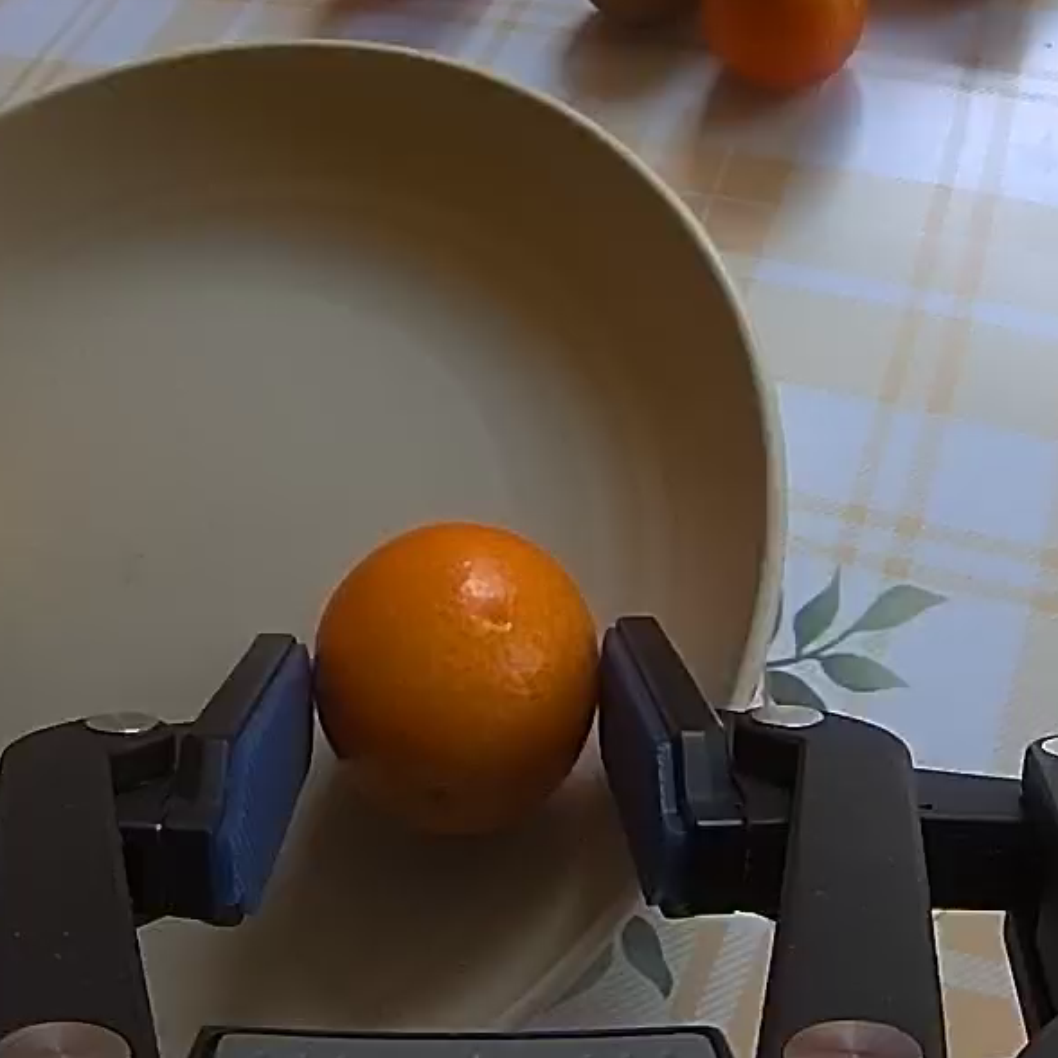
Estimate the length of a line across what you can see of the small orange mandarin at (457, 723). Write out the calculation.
Real size ≈ 3.3 cm
Edges: (457, 522), (457, 835)
Size in the image = 835 - 522 = 313 px
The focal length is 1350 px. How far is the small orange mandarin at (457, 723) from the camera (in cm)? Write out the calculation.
Distance = focal length * real size / size in the image = 1350 * 3.3 / 313 = 14.2 cm
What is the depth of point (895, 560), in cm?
18.7
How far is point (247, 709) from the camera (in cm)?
11.1
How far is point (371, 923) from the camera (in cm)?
16.3
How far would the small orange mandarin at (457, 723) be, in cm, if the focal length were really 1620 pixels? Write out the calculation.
Distance = focal length * real size / size in the image = 1620 * 3.3 / 313 = 17.1 cm
